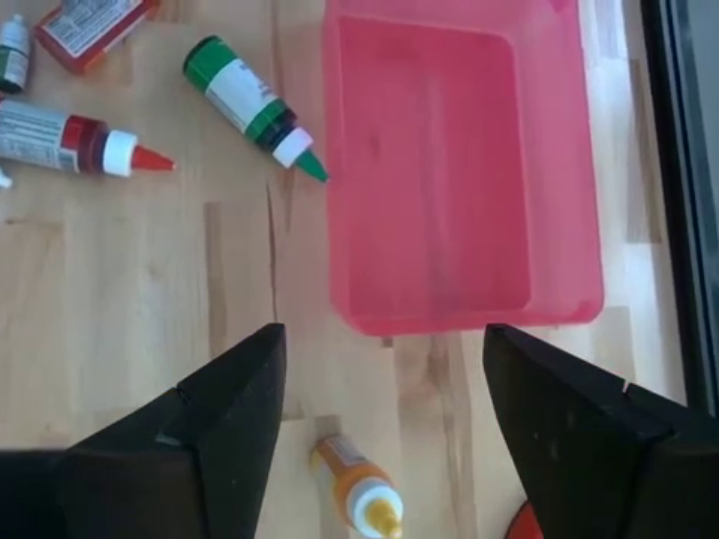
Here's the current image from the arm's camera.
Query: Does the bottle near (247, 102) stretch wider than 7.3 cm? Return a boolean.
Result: false
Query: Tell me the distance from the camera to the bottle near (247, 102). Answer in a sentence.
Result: The estimated depth of the bottle near (247, 102) from the camera is 31.8 cm.
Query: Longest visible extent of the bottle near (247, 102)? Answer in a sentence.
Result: The physical length of the bottle near (247, 102) comes to roughly 12.0 cm.
